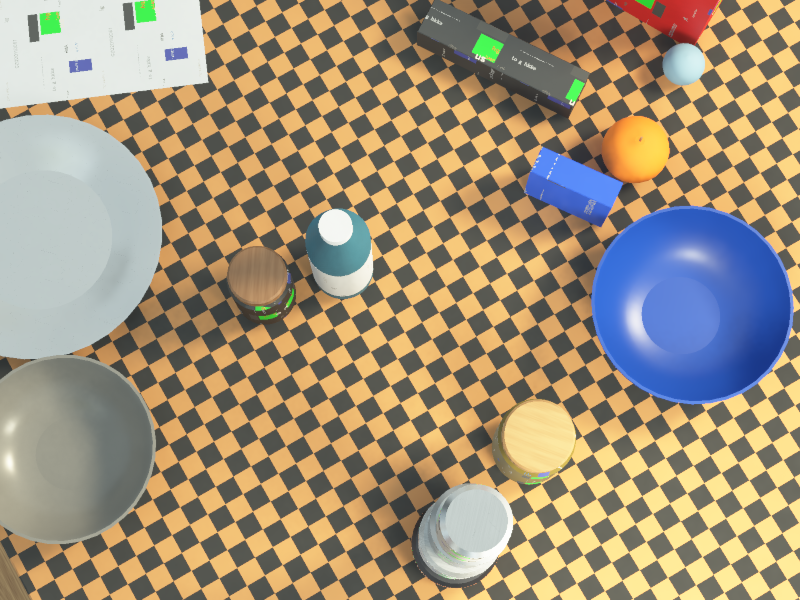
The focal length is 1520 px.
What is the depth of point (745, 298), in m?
1.518
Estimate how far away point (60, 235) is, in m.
1.541
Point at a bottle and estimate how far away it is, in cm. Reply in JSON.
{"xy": [340, 253], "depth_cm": 138.3}
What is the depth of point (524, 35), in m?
1.586
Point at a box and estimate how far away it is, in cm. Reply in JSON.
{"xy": [502, 58], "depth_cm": 153.9}
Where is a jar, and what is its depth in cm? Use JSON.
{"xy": [533, 441], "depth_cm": 138.5}
